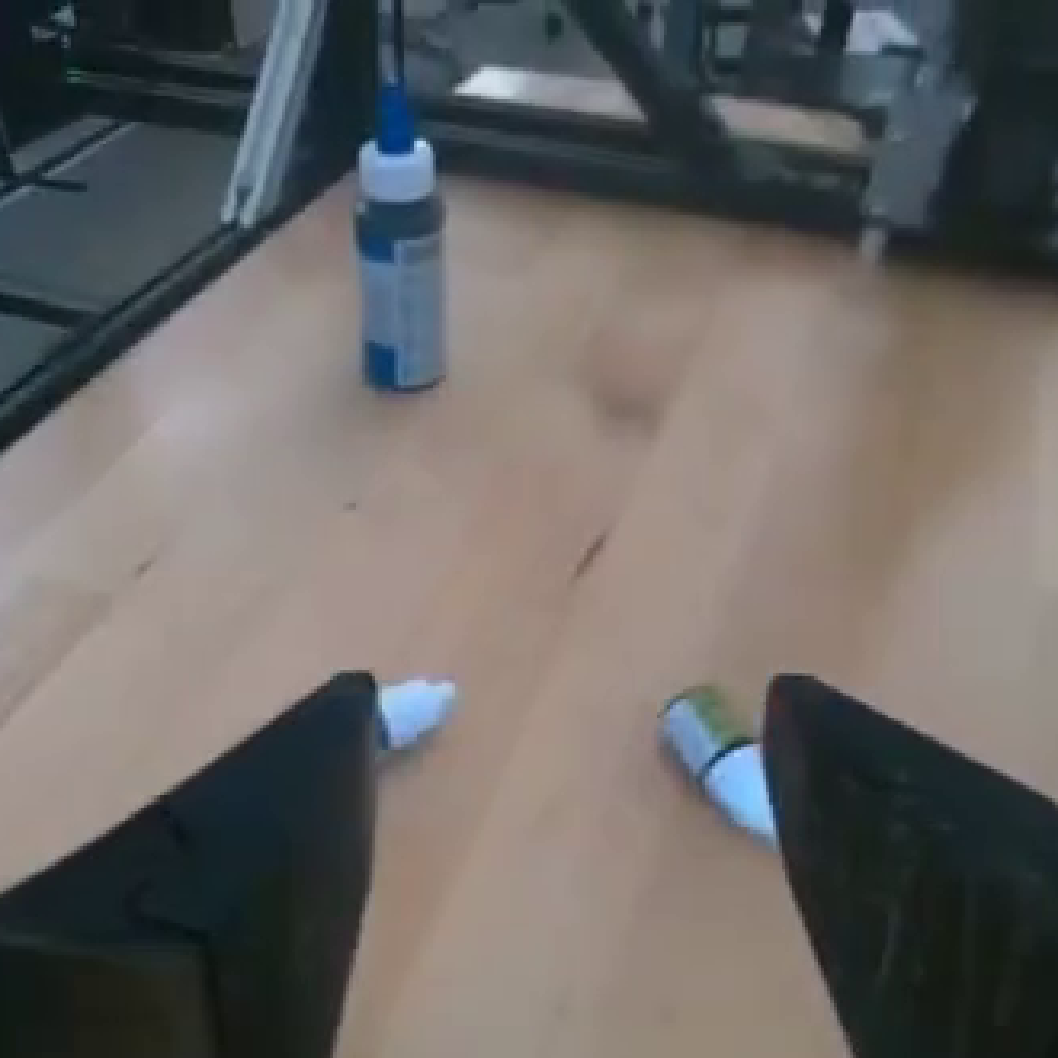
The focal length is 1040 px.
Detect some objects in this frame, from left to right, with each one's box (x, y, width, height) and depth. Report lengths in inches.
- blue glue bottle: [356, 83, 90, 308], 14.9 in
- small white bottle: [378, 680, 80, 73], 11.3 in
- small white bottle: [660, 686, 116, 160], 10.8 in

